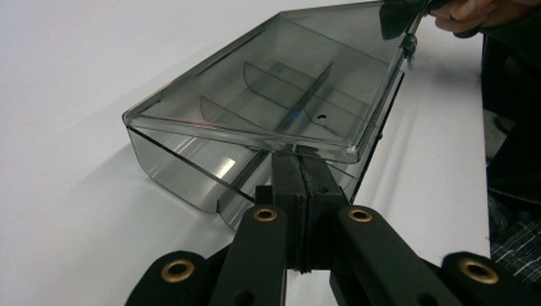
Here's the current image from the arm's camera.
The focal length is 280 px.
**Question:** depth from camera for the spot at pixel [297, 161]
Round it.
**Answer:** 11 cm

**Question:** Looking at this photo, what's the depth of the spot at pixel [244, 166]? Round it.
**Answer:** 20 cm

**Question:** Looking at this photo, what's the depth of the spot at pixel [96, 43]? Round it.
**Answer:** 26 cm

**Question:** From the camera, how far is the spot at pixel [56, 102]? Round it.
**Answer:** 21 cm

